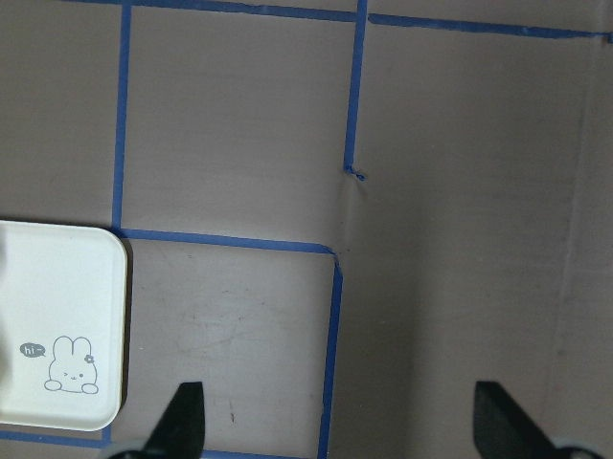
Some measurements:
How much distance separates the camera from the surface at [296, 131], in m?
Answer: 0.463 metres.
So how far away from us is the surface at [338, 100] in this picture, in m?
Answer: 0.460 metres.
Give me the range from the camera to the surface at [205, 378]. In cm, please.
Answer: 48.6 centimetres.
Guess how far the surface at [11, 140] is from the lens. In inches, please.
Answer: 18.4 inches.
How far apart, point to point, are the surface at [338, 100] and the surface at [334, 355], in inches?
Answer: 10.7 inches.
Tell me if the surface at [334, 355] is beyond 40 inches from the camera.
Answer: Nope.
